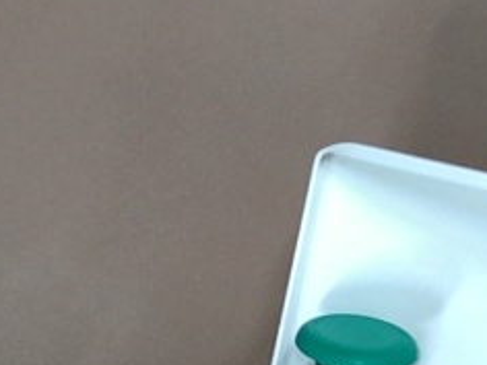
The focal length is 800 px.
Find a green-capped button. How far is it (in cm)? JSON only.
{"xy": [360, 351], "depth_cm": 23.9}
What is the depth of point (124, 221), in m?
0.35
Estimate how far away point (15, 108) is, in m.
0.35
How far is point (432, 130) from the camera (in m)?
0.35
